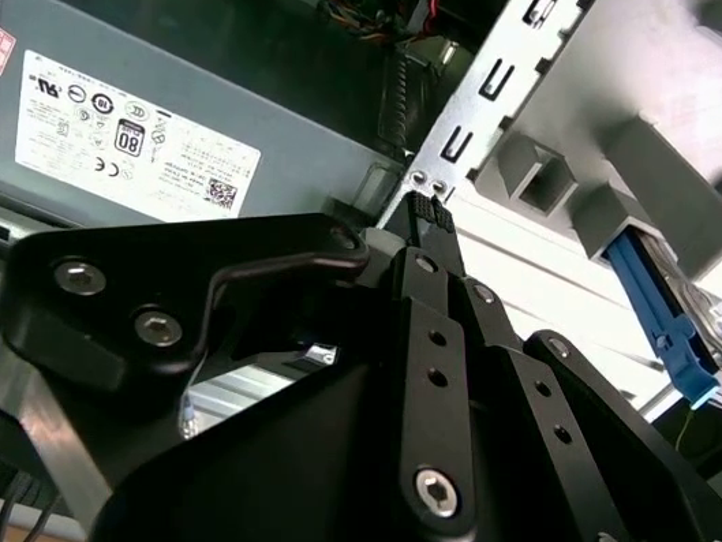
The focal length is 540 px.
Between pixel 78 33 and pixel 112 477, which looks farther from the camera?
pixel 78 33

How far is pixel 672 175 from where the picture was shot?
0.876 ft

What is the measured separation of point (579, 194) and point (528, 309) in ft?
0.343

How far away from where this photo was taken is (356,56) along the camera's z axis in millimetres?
256

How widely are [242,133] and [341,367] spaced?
0.116 metres

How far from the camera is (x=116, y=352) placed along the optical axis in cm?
6.8

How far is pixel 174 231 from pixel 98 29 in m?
0.110

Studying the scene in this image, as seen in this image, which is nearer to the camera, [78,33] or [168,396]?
[168,396]

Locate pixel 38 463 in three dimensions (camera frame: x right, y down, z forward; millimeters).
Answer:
(-47, 28, 80)

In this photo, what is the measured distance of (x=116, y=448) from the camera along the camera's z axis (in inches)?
2.67

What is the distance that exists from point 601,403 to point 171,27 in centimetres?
17.5

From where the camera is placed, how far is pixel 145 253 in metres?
0.085

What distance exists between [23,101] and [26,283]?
14.0 cm

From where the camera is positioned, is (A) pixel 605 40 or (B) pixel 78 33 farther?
(A) pixel 605 40

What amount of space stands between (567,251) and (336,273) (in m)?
0.317

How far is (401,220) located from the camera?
15.6 cm

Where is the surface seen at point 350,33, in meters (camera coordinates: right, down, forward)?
(-0.006, -0.124, 0.280)

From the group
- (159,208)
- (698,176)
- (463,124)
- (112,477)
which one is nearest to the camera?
(112,477)

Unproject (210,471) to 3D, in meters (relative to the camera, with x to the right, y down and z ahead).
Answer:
(-0.017, 0.023, 0.063)

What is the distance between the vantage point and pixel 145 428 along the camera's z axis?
0.072 m

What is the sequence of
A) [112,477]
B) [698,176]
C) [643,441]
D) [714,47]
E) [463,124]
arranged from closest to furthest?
[112,477] < [643,441] < [463,124] < [698,176] < [714,47]

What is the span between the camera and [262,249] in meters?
0.099

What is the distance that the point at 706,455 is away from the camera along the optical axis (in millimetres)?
1733
